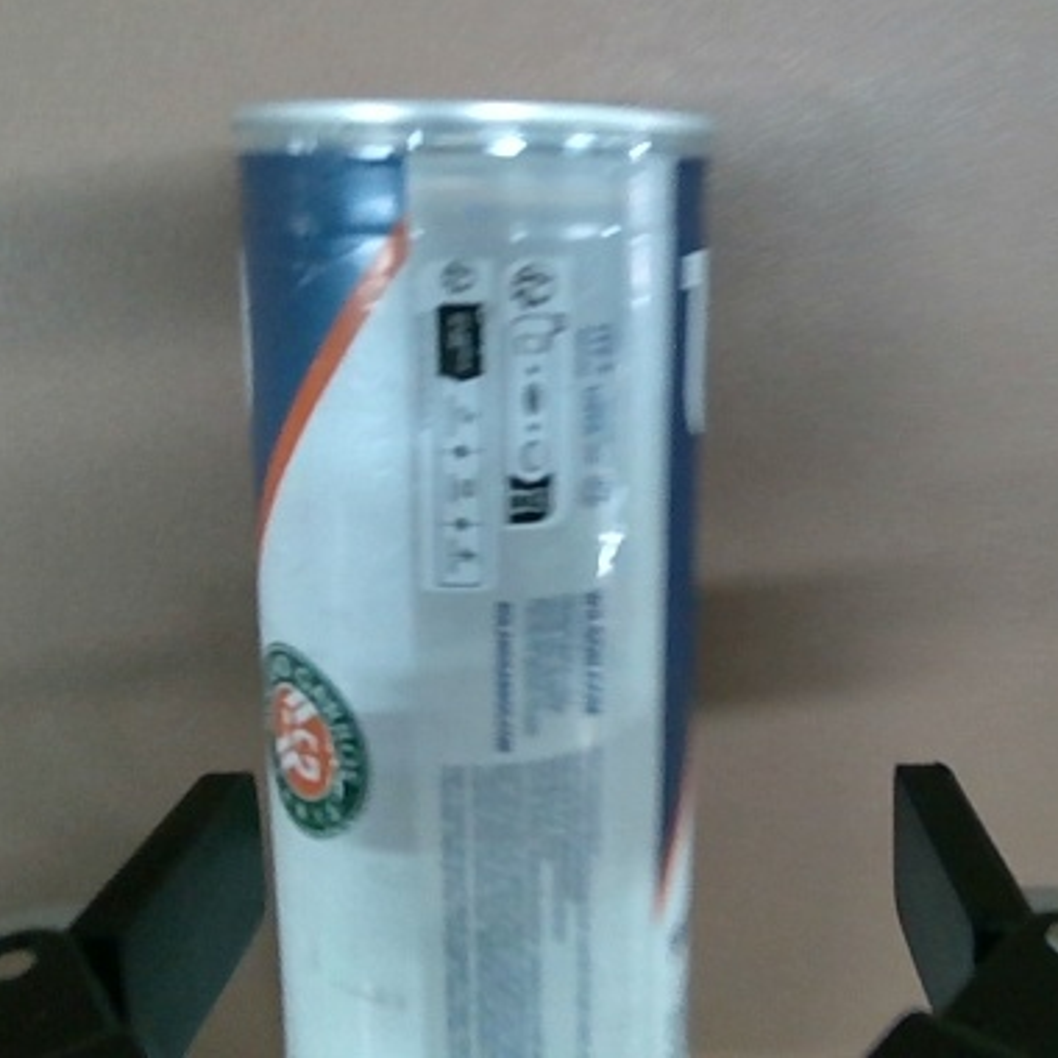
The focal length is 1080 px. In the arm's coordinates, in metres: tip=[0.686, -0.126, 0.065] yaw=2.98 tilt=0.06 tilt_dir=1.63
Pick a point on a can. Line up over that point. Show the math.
Can: pixel (471, 277)
Spot straight below the gripper: (579, 786)
Offset right in the image ≈ -0.011 m
Offset up in the image ≈ 0.078 m
Image right, in the arm's axes = (cos(yaw), sin(yaw)) = (cos(2.98), sin(2.98)) = (-0.987, 0.161)
Image up, in the arm's axes = (-sin(yaw), cos(yaw)) = (-0.161, -0.987)
Move = offset right × image right + offset up × image up = -0.011 × (-0.987, 0.161) + 0.078 × (-0.161, -0.987) = (-0.002, -0.079) m
Target = tip + move = (0.686, -0.126) + (-0.002, -0.079) = (0.684, -0.205) m
Distance to move = √((-0.002)² + (-0.079)²) = 0.079 m
Lined up before the move (within 0.02 m)? 0.079 ≥ 0.02, so no
